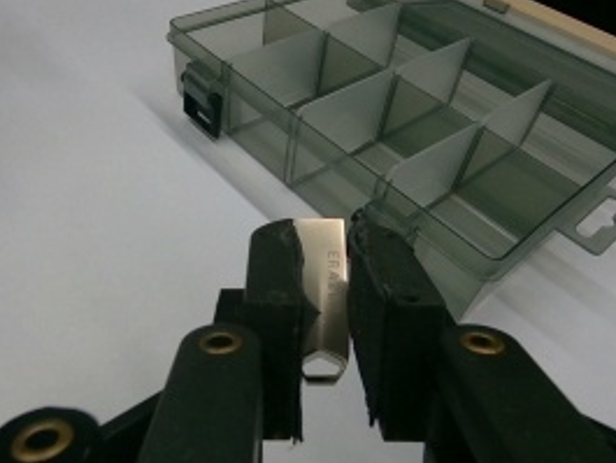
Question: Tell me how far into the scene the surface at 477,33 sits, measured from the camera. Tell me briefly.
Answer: Along the camera's viewing axis, the surface at 477,33 is 36.6 centimetres out.

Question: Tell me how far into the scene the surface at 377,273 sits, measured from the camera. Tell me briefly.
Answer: Along the camera's viewing axis, the surface at 377,273 is 7.8 centimetres out.

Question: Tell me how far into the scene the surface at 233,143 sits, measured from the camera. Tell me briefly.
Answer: Along the camera's viewing axis, the surface at 233,143 is 25.6 centimetres out.

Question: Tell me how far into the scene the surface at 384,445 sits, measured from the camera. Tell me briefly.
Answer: Along the camera's viewing axis, the surface at 384,445 is 16.3 centimetres out.

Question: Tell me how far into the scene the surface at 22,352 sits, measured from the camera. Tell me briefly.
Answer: Along the camera's viewing axis, the surface at 22,352 is 16.6 centimetres out.

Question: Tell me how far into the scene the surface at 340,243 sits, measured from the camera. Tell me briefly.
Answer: Along the camera's viewing axis, the surface at 340,243 is 9.6 centimetres out.

